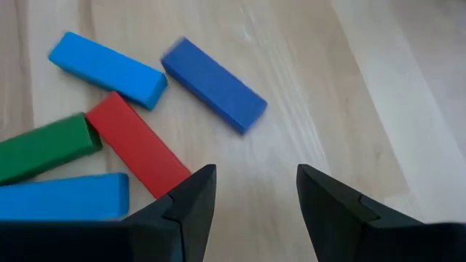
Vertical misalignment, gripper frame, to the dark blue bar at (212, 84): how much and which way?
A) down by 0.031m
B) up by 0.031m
B
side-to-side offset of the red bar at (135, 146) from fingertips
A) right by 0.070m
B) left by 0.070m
B
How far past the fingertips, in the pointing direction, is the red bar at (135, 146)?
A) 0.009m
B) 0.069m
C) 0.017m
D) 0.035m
D
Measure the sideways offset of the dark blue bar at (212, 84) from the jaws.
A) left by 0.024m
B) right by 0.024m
A
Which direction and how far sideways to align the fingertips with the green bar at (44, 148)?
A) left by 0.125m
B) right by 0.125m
A
